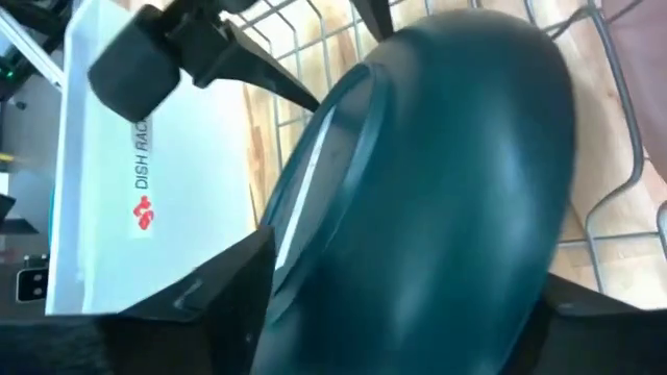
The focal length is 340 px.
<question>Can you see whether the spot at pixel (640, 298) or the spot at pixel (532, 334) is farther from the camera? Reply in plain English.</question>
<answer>Of the spot at pixel (640, 298) and the spot at pixel (532, 334), the one with the larger depth is the spot at pixel (640, 298).</answer>
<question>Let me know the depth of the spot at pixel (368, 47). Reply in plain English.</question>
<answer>Judging by eye, the spot at pixel (368, 47) is 26.8 centimetres from the camera.</answer>
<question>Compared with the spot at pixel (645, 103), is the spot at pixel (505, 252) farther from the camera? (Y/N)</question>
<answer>N</answer>
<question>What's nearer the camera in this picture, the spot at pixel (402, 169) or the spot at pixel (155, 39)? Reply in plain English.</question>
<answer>Weighing the spot at pixel (402, 169) against the spot at pixel (155, 39) for camera distance, the nearer is the spot at pixel (402, 169).</answer>
